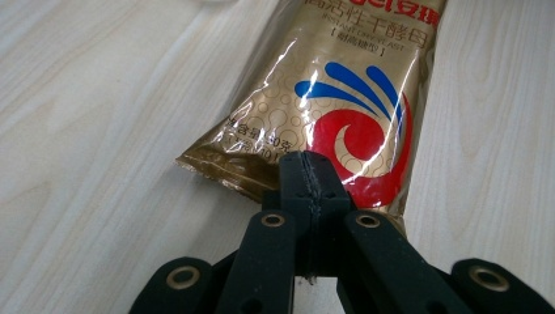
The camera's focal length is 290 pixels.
What's the straight distance from the surface at 210,190 over to the surface at 278,68?
a: 0.059 metres
b: 0.106 metres
c: 0.190 metres
d: 0.340 metres
a: 0.059 metres
What's the straight distance from the surface at 102,16 over to the surface at 458,192?
a: 0.200 metres
b: 0.379 metres
a: 0.200 metres
What's the straight distance from the surface at 118,87 over to the surface at 245,149?
a: 0.081 metres
b: 0.206 metres
c: 0.129 metres
d: 0.329 metres
a: 0.081 metres
Give me the depth of the surface at 118,87.
a: 0.261 metres
b: 0.133 metres
b: 0.133 metres
Guess how far the surface at 245,149 is from the lens.
a: 0.050 metres
b: 0.014 metres
c: 0.095 metres
d: 0.027 metres
c: 0.095 metres
